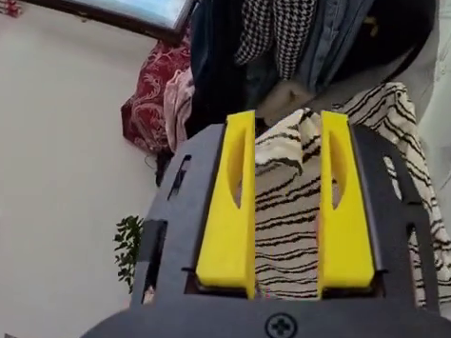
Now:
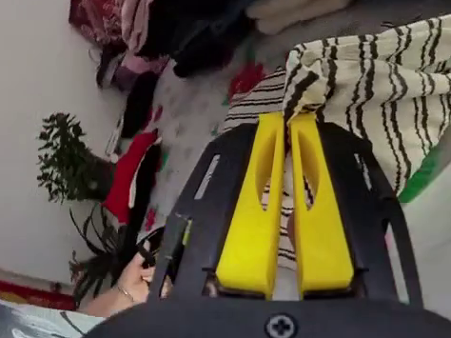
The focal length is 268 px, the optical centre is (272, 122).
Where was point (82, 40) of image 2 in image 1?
[137, 151]
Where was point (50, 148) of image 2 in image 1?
[125, 247]
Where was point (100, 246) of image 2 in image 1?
hidden
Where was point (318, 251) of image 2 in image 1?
moved
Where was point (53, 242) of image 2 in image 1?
hidden
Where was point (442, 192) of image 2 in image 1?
hidden
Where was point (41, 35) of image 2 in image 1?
[101, 151]
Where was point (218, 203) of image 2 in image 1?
moved
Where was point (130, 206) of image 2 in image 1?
hidden
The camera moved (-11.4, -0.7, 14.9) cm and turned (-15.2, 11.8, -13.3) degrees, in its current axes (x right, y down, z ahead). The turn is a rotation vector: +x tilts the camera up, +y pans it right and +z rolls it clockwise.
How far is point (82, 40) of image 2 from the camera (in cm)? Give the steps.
Match in image 1: (137, 151)
Lens distortion: too large to triangulate
Depth by eye ≈ 126.0 cm
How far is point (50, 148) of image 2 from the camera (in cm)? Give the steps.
Match in image 1: (125, 247)
Lens distortion: too large to triangulate
Depth by eye ≈ 91.6 cm
